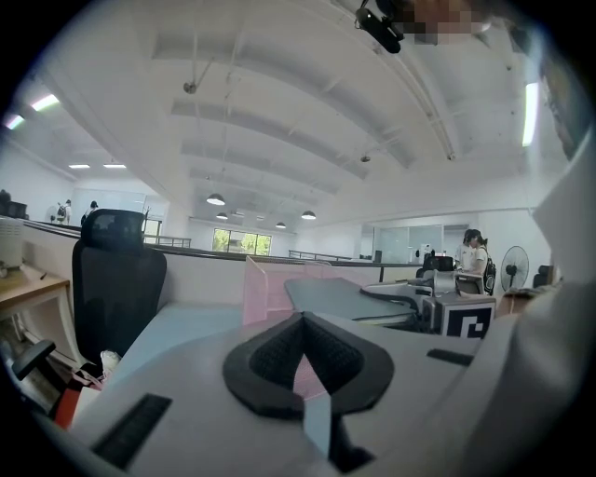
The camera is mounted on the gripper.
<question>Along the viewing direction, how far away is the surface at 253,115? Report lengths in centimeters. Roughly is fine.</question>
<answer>about 228 cm</answer>
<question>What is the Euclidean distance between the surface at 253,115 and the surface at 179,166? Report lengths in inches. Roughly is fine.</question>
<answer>about 122 in</answer>
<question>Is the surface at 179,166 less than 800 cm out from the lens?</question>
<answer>yes</answer>
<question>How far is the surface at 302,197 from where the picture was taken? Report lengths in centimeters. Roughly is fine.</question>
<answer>about 552 cm</answer>
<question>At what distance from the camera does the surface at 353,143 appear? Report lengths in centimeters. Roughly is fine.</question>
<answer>about 283 cm</answer>
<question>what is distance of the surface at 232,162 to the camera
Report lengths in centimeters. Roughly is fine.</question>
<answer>about 357 cm</answer>
